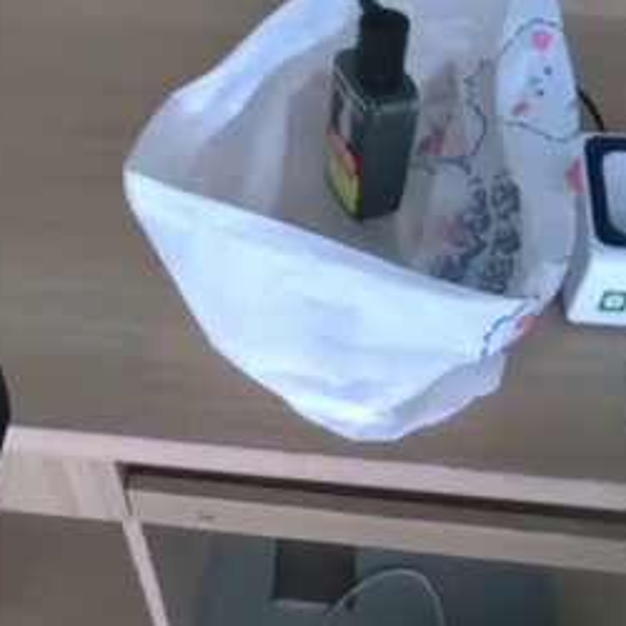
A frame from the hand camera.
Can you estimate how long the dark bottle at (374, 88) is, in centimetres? 13.6cm
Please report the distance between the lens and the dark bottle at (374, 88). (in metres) 0.505m
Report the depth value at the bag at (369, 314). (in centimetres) 43.0cm
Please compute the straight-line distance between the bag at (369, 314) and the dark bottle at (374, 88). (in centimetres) 16.6cm
